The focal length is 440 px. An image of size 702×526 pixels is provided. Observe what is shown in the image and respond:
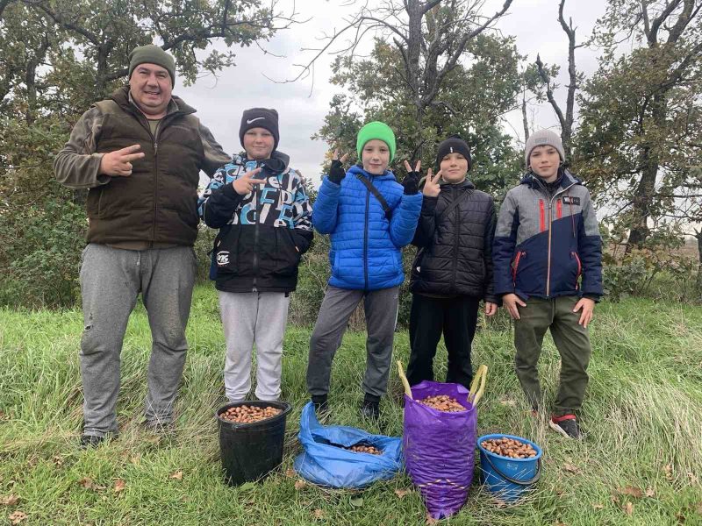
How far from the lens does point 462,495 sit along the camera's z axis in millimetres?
2453

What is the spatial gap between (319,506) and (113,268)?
1.93m

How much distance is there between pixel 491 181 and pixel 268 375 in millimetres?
3662

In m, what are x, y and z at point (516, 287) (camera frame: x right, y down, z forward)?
(1.21, 0.18, 3.24)

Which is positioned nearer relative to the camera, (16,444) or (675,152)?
(16,444)

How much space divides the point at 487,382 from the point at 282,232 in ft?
7.42

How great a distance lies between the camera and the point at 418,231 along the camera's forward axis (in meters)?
3.26

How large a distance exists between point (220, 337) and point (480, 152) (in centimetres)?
376

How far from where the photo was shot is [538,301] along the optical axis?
3207 mm

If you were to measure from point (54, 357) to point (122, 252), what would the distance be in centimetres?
148

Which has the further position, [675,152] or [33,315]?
[675,152]

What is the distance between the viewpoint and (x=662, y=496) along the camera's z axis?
2.62 m

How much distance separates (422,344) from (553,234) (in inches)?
48.1

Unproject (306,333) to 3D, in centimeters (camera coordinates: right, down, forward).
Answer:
(-51, 81, 510)

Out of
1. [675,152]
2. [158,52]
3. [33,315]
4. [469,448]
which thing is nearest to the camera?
[469,448]

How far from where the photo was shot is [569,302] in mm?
3197

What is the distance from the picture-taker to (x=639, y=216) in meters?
7.72

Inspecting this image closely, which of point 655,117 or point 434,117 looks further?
point 655,117

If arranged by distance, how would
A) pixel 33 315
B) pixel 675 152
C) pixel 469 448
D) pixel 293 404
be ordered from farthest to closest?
pixel 675 152 → pixel 33 315 → pixel 293 404 → pixel 469 448

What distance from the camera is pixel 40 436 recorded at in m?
2.86

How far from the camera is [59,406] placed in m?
3.28

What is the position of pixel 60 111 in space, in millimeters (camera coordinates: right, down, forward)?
(-5795, -3015, 8844)

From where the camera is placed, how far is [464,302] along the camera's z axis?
3.25 meters
